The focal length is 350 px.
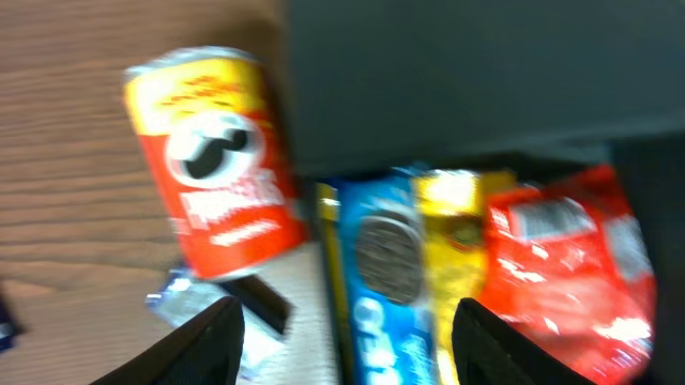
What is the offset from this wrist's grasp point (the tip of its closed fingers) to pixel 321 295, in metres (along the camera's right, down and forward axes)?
(-0.014, 0.034, 0.133)

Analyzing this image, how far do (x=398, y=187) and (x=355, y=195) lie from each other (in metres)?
0.021

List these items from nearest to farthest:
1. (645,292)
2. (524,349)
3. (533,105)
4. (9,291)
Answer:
(524,349) < (533,105) < (645,292) < (9,291)

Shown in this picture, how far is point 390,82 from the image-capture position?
15.8 centimetres

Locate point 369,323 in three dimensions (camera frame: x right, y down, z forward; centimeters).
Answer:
(1.2, 6.3, 16.7)

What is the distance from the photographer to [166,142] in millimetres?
158

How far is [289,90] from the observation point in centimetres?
15.8

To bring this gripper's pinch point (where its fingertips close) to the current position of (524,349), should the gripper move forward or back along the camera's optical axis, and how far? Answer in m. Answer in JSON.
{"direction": "back", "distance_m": 0.030}

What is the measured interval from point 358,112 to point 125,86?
160 millimetres

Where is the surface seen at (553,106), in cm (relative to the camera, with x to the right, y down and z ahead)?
(9.2, -3.8, 15.2)

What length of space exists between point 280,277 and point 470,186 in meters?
0.132

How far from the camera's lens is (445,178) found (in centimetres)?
20.8

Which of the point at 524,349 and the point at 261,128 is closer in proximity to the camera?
the point at 524,349

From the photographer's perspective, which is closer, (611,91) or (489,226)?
(611,91)

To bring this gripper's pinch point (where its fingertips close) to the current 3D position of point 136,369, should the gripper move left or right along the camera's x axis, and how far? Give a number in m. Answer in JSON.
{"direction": "left", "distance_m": 0.034}

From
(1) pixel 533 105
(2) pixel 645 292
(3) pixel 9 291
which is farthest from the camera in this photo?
(3) pixel 9 291

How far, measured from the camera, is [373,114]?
152mm

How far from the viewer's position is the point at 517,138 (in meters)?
0.147

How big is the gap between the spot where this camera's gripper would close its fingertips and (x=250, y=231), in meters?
0.077

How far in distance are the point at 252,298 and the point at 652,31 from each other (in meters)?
0.257

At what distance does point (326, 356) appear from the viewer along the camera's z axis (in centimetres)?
23.4

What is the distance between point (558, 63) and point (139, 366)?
0.191 meters

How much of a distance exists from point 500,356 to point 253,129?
13.4cm

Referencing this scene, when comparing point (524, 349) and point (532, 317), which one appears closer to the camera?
point (524, 349)

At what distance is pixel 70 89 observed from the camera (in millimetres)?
215

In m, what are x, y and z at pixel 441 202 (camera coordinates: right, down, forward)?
(0.057, 0.006, 0.207)

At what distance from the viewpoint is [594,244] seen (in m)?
0.185
